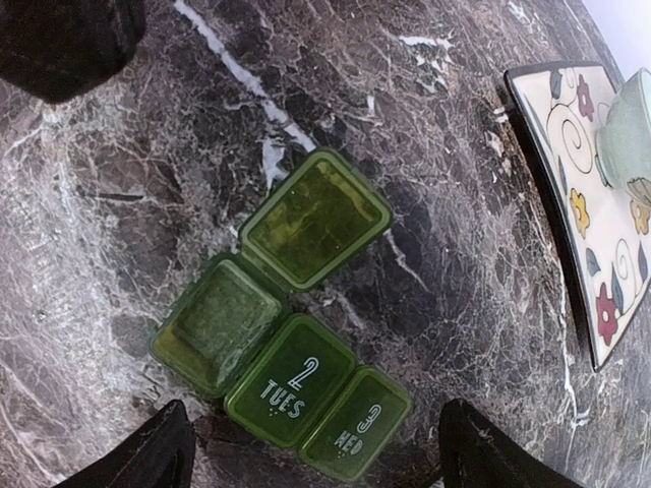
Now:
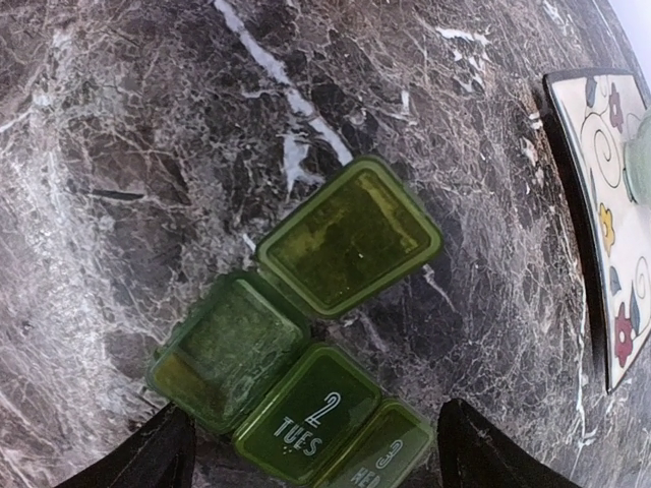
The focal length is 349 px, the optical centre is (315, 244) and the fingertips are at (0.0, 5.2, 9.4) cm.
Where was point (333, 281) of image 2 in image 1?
[305, 258]
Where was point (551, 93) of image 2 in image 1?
[512, 87]
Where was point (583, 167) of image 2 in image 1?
[548, 154]
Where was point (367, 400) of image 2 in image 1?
[344, 365]
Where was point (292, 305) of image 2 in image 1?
[273, 281]
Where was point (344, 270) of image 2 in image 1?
[314, 249]
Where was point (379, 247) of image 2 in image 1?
[342, 227]
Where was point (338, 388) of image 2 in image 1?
[315, 354]
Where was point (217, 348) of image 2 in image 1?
[210, 326]
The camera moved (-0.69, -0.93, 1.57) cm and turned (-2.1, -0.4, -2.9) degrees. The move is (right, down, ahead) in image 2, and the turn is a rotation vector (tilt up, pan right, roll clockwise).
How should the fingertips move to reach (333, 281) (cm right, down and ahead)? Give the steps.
Match in image 1: (305, 258)
Lens distortion: small
With the camera's turn undone = (305, 258) rotated by (2.1, 0.4, 2.9) degrees = (307, 245)
Parallax in y = 245 − 281 = -36 px
Pixels from centre = 245 − 244 = 1 px
Depth = (focal length × move down − pixels from centre × move ahead) / parallax = (349 × (-0.93) − 1 × 1.57) / (-36) = (-324.57 − 1.57) / (-36) = -326.14 / (-36) = 9.1 cm
Right of the camera = (x − centre x) × depth / focal length = (333 − 315) × 9.1 / 349 = 0.5 cm
Down from the camera = (y − centre y) × depth / focal length = (281 − 244) × 9.1 / 349 = 1.0 cm
Offset = (right, down, depth) − fingertips = (0.5, 1.0, 9.1) − (0.0, 5.2, 9.4) = (0.5, -4.2, -0.3) cm
Between the fingers? no
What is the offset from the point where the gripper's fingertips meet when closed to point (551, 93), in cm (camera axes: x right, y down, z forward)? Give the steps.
Match in image 1: (512, 87)
Lens distortion: too large to triangulate
Depth ≈ 14.3 cm
Right of the camera ≈ 12.5 cm
Down from the camera ≈ -8.0 cm
Offset = (right, down, depth) − fingertips = (12.5, -8.0, 14.3) − (0.0, 5.2, 9.4) = (12.5, -13.2, 4.9) cm
Between the fingers? no
